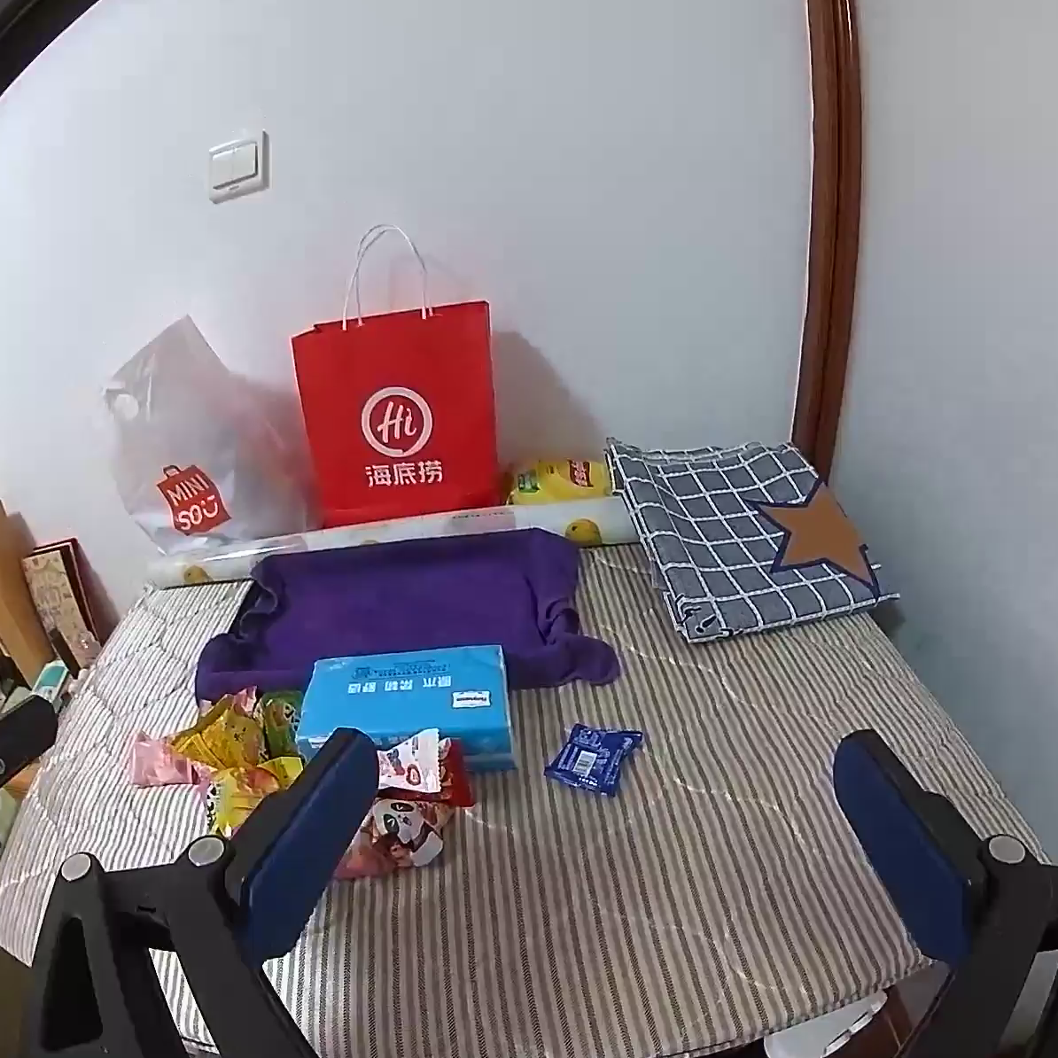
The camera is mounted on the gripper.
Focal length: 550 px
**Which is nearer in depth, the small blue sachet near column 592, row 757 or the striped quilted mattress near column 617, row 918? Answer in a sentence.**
The striped quilted mattress is nearer the lens.

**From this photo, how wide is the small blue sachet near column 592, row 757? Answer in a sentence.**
That'd be about 47 millimeters.

